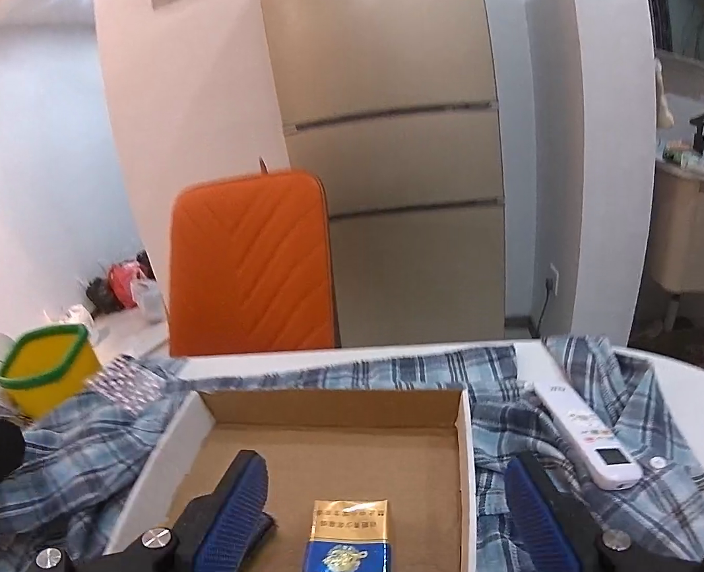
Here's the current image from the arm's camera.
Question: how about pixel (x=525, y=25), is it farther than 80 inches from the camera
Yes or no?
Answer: no

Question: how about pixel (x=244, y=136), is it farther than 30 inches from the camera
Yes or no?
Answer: yes

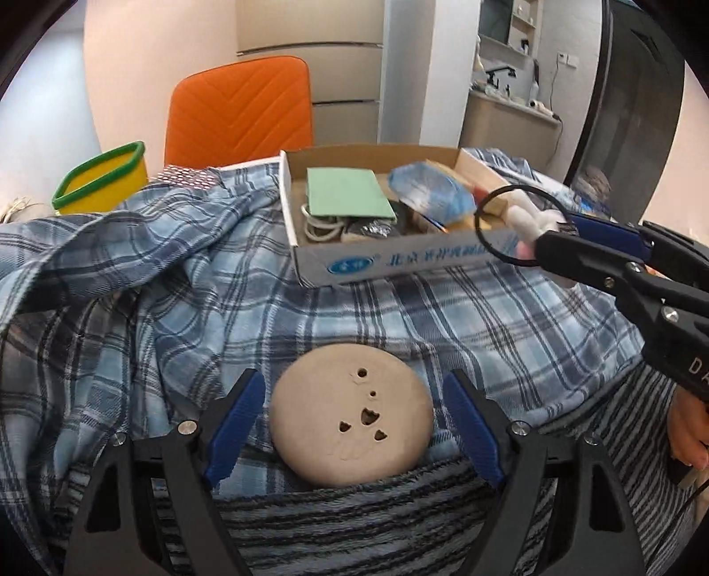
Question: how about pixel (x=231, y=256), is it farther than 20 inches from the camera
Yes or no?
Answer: no

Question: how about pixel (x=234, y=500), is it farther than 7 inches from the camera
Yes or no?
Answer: no

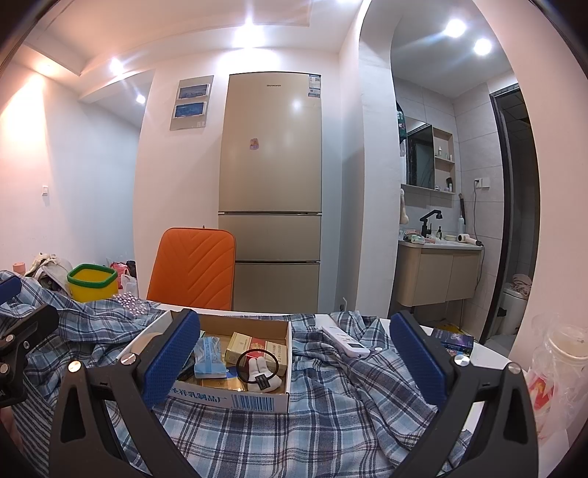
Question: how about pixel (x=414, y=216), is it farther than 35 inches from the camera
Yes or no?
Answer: yes

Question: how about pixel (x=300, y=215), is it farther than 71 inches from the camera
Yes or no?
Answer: no

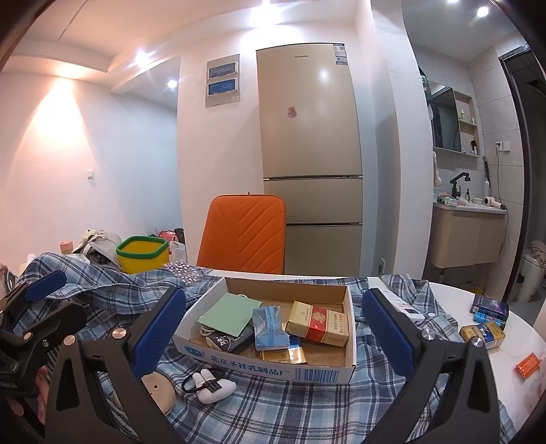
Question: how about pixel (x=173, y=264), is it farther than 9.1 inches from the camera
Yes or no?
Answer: yes

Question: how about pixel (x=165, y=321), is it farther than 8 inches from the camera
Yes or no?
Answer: no

